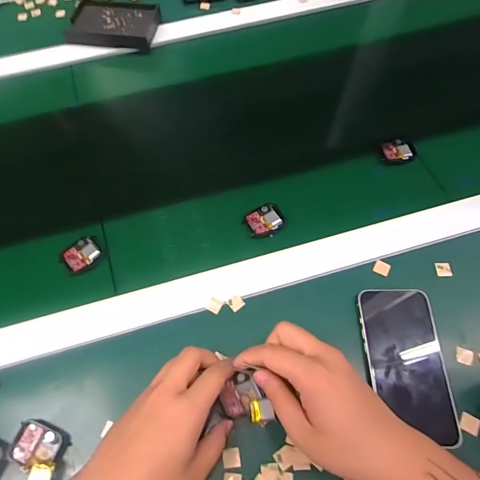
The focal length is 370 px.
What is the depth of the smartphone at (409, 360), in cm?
35.7
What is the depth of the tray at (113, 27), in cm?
61.0
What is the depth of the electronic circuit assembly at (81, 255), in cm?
42.6
